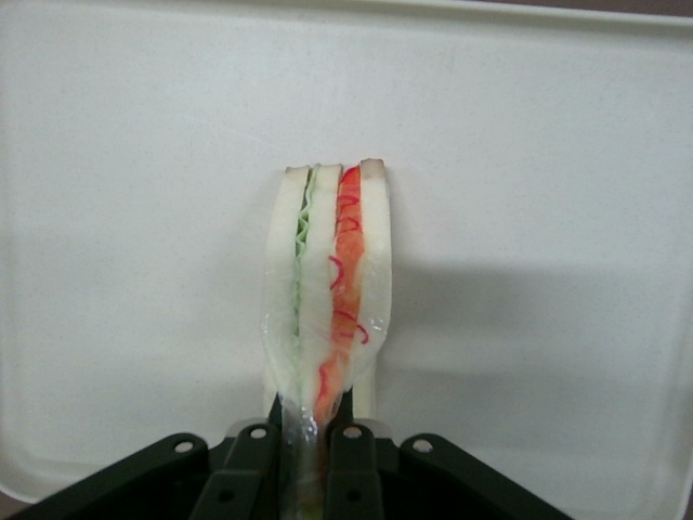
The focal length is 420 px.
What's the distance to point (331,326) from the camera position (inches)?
5.6 in
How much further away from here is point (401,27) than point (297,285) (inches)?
1.7 in
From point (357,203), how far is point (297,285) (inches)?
1.8 in
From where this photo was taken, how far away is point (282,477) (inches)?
4.8 in
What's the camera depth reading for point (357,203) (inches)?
6.8 in
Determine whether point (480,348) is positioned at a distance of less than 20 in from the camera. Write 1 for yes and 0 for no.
1
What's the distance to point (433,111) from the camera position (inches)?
7.9 in
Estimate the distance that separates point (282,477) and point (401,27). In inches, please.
7.5 in
